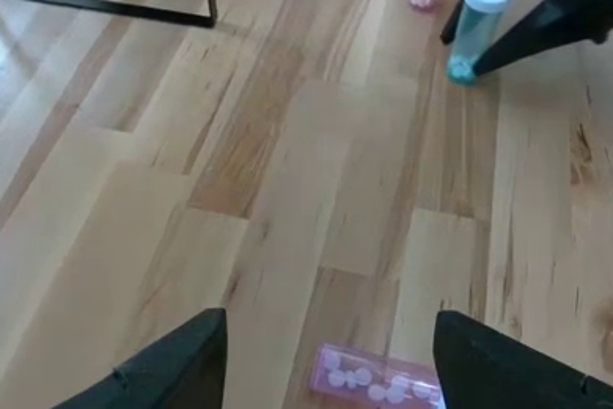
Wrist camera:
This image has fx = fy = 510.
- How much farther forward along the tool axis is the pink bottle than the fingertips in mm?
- 105 millimeters
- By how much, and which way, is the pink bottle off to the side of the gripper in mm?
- Right 28 millimeters
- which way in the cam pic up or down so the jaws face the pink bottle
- Down
